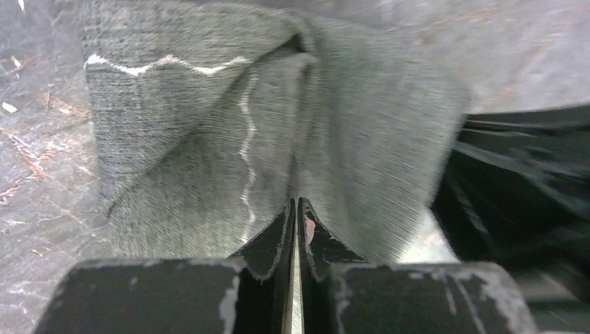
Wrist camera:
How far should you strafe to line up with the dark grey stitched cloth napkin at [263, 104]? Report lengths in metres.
Roughly 0.014 m left.
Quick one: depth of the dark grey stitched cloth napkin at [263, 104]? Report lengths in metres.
Looks like 0.134 m.
